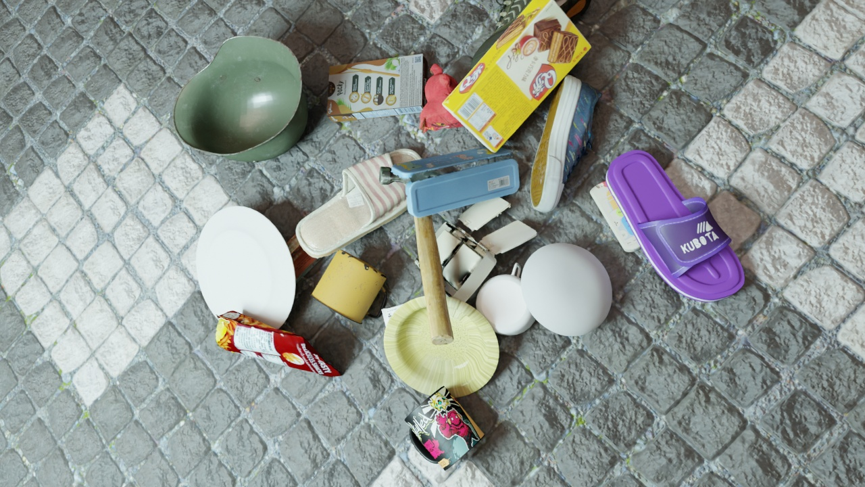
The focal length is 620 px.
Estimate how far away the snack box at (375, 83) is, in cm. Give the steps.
Edges: (328, 94), (423, 82)
True size across the line of sight ≈ 18.0 cm
Size in the image = √((423 - 328)² + (94 - 82)²) = 96 px
Depth = focal length × true size / size in the image = 620 × 18.0 / 96 = 116.2 cm
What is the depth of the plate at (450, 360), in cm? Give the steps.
Edges: (383, 346), (499, 346)
True size across the line of sight ≈ 18.6 cm
Size in the image = 499 - 383 = 116 px
Depth = focal length × true size / size in the image = 620 × 18.6 / 116 = 99.4 cm
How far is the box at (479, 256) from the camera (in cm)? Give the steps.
Edges: (446, 292), (521, 221)
True size across the line of sight ≈ 16.9 cm
Size in the image = √((521 - 446)² + (292 - 221)²) = 103 px
Depth = focal length × true size / size in the image = 620 × 16.9 / 103 = 101.7 cm
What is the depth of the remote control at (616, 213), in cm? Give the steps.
Edges: (595, 185), (634, 251)
True size across the line of sight ≈ 12.3 cm
Size in the image = √((634 - 595)² + (251 - 185)²) = 77 px
Depth = focal length × true size / size in the image = 620 × 12.3 / 77 = 99.0 cm
